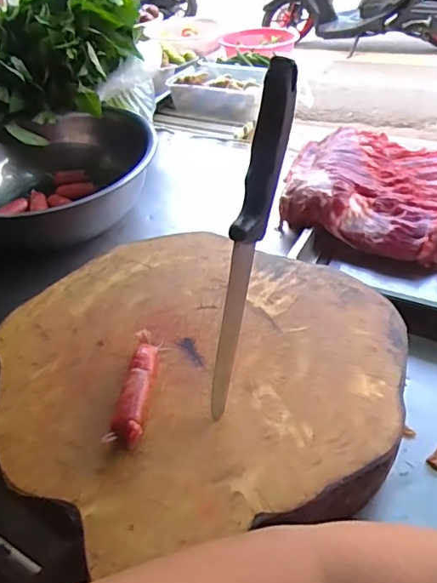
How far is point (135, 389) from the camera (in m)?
0.480
